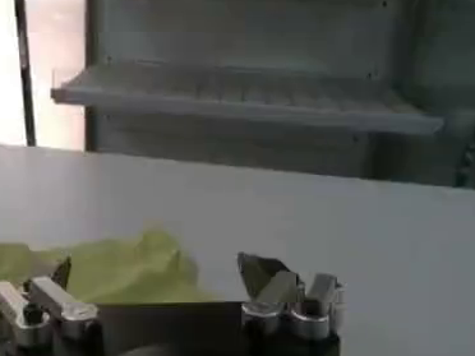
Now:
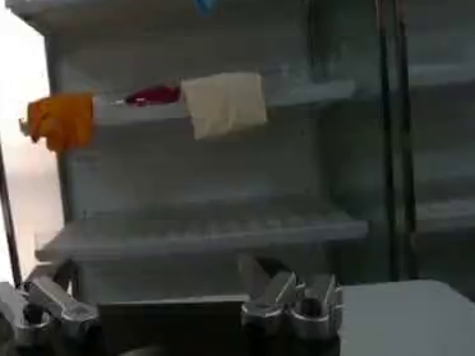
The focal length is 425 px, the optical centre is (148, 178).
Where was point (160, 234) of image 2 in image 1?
[195, 93]
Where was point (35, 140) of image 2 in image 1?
out of view
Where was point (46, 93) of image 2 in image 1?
out of view
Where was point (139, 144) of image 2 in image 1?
out of view
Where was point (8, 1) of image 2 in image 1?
out of view
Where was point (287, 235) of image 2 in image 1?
[343, 120]
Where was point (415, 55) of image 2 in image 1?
out of view
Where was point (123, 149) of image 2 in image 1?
out of view
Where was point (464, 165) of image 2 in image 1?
out of view
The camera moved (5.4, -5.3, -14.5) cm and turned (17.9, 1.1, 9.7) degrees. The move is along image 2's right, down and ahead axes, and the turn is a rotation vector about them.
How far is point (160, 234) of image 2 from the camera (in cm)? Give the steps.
Match in image 1: (195, 93)
Lens distortion: small
Corrected for the turn = (195, 93) rotated by (-17.9, -1.1, -9.7) degrees = (183, 221)
Disparity in x = 183 - 160 = 23 px
Pixels from centre = 183 - 148 = 35 px
Depth = (focal length * move right - pixels from centre * move ahead) / disparity = (425 * 5.4 - 35 * (-14.5)) / 23 = (2295 - (-507.5)) / 23 = 2802.5 / 23 = 121.8 cm
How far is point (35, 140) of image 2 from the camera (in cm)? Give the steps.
Match in image 1: out of view, so can't triangulate
Depth by eye ≈ 119.4 cm
